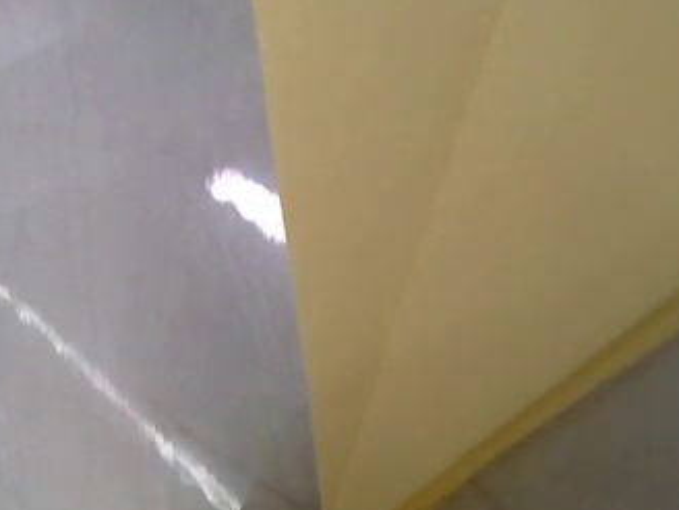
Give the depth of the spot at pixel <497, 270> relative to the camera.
6.7 centimetres
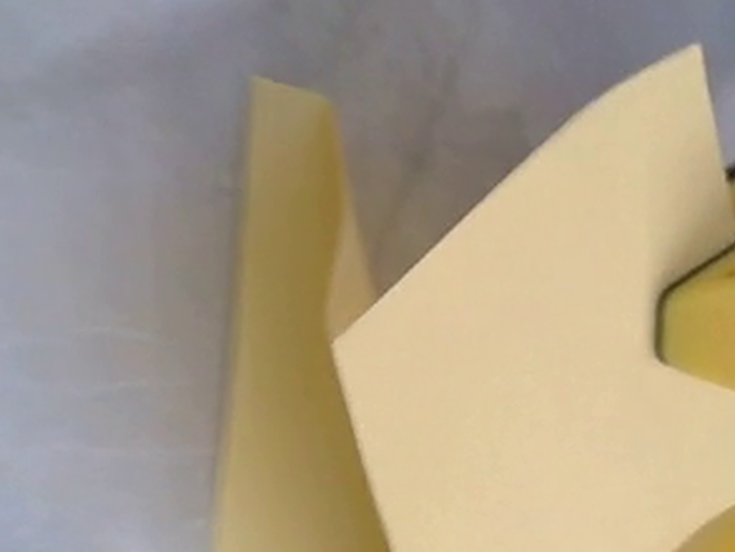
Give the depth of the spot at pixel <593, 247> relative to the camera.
16.6 centimetres
